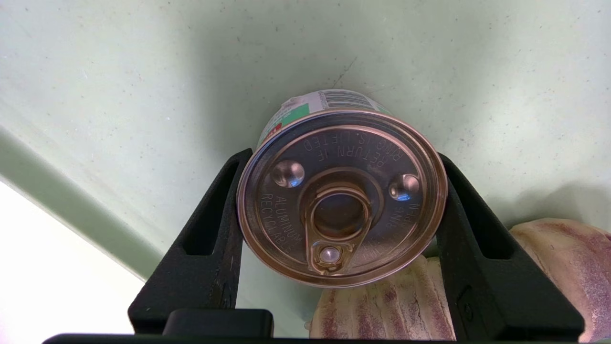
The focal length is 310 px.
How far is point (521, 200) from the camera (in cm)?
14.3
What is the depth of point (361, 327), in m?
0.13
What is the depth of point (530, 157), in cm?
13.2
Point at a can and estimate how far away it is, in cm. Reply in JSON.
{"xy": [342, 188], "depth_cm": 9.3}
